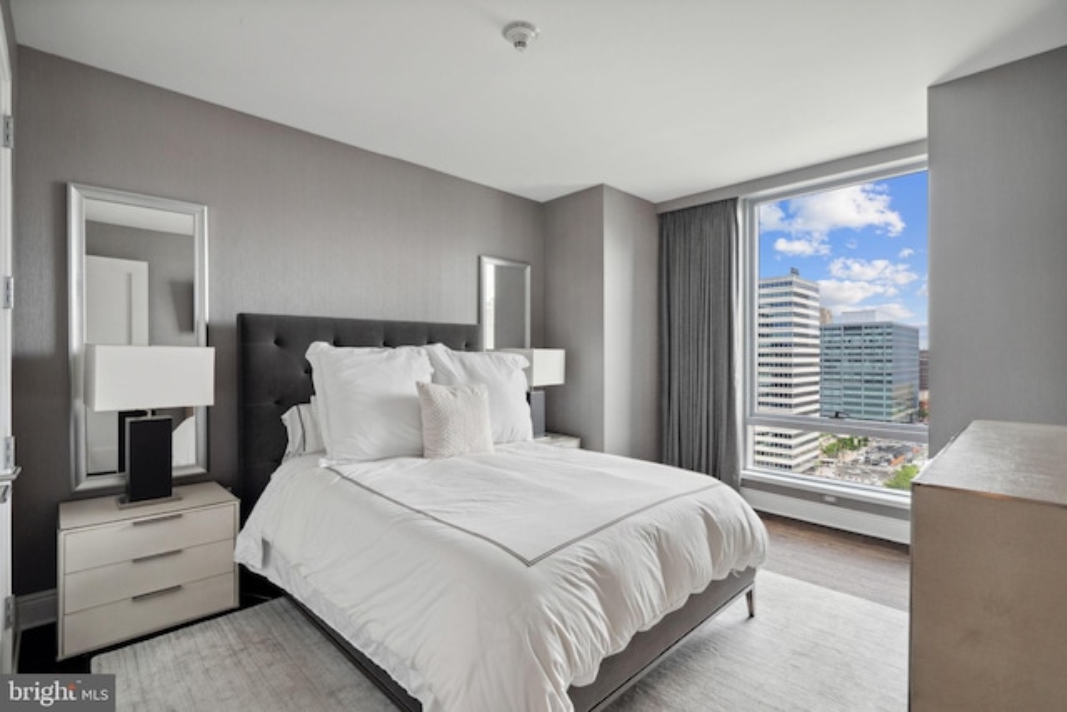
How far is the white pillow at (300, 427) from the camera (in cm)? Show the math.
Endpoints: (295, 405), (304, 455)
Physical size ≈ 27.7 cm
Size in the image = √((304 - 295)² + (455 - 405)²) = 51 px
Focal length ≈ 510 px
Distance = focal length × physical size / size in the image = 510 × 27.7 / 51 = 277.0 cm
